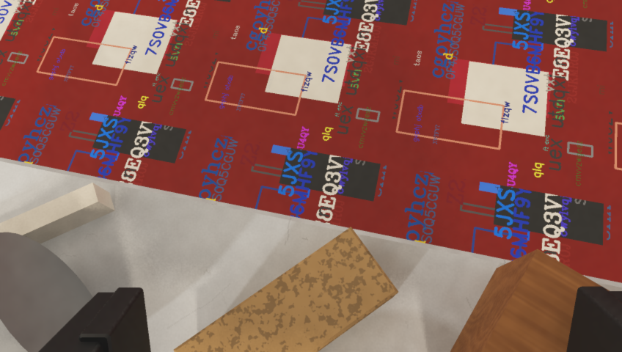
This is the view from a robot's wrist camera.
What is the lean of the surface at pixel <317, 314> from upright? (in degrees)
Approx. 90 deg.
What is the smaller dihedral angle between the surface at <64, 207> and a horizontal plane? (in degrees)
Approx. 0 deg.
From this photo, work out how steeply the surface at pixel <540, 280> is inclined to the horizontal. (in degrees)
Approx. 0 deg.
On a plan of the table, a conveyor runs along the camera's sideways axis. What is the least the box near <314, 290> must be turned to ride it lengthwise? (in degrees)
Approx. 34 deg.
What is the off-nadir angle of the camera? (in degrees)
Approx. 20 deg.
